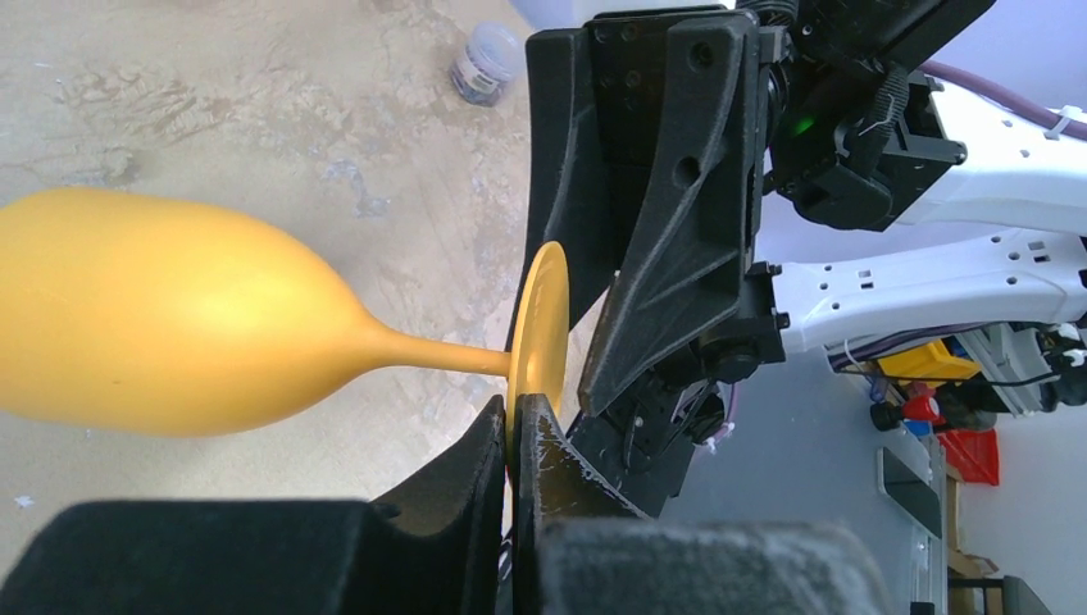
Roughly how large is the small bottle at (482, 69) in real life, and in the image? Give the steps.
Actual span ≈ 7.7 cm
Edges: (462, 96), (511, 33)
Apparent span = √((511 - 462)² + (96 - 33)²) = 80 px
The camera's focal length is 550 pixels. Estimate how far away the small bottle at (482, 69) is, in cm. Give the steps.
Distance = focal length × actual span / apparent span = 550 × 7.7 / 80 = 52.9 cm
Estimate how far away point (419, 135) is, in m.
0.49
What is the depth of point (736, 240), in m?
0.19
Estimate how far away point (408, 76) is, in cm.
51.2
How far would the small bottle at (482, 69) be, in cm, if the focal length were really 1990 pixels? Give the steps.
Distance = focal length × actual span / apparent span = 1990 × 7.7 / 80 = 191.5 cm
